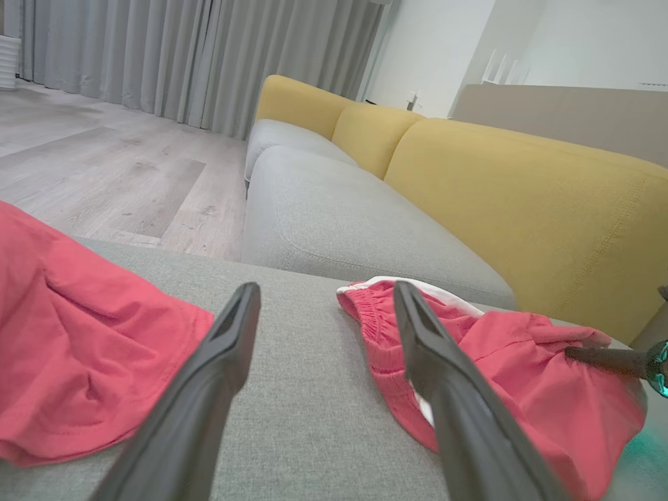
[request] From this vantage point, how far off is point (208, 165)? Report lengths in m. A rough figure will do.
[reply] It's about 2.15 metres away.
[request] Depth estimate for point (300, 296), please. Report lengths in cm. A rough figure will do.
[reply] Somewhere near 35 centimetres.
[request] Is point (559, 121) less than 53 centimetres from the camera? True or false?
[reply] False
